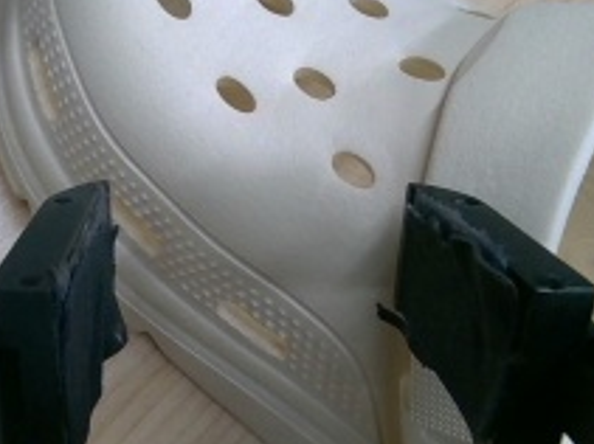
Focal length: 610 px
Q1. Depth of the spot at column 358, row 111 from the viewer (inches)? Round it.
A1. 5 inches

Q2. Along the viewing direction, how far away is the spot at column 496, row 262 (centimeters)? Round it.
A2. 8 centimeters

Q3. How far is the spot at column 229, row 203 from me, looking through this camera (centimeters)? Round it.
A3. 12 centimeters

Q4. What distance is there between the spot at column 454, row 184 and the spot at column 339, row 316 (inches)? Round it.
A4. 1 inch

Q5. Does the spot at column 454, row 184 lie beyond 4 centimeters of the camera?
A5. Yes

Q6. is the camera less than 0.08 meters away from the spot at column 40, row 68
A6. No

